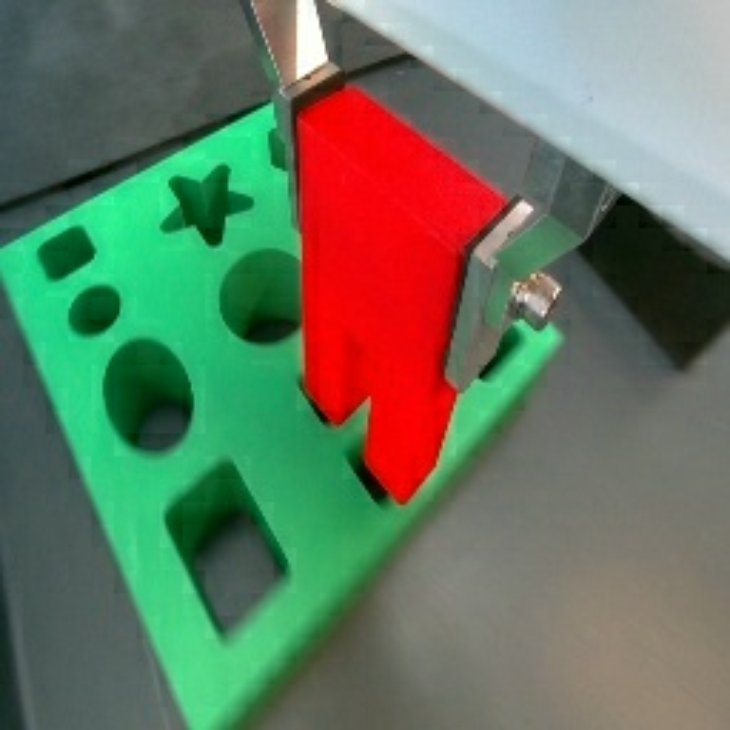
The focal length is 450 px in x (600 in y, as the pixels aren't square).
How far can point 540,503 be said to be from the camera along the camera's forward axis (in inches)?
10.32

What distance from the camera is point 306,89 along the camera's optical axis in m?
0.131

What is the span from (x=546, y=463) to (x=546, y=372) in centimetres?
5.2

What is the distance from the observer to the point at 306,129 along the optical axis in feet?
0.425

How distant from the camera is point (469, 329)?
0.369ft

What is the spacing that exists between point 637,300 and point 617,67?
0.312m

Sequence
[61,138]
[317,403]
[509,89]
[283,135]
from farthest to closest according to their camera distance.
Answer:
[61,138], [317,403], [283,135], [509,89]

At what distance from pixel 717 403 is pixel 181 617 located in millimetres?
344

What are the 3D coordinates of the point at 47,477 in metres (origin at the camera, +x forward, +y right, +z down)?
(0.248, -0.173, 0.046)

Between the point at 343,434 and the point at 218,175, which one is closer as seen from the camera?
the point at 343,434

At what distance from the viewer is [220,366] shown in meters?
0.228

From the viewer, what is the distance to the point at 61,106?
0.329 m

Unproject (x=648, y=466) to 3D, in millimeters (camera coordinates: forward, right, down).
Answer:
(277, 183, 46)

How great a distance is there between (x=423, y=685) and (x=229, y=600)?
0.335 feet

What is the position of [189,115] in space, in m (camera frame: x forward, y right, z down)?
(0.368, -0.138, -0.158)

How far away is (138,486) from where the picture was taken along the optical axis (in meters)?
0.200

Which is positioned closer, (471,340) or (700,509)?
(471,340)

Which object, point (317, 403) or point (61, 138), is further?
point (61, 138)

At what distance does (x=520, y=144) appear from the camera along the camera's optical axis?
1.333ft

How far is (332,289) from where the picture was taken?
0.153 m

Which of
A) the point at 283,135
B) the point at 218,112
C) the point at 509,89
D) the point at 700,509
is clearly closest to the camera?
the point at 509,89

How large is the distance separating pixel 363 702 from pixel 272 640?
6.4cm

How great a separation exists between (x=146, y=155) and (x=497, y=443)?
31.8cm
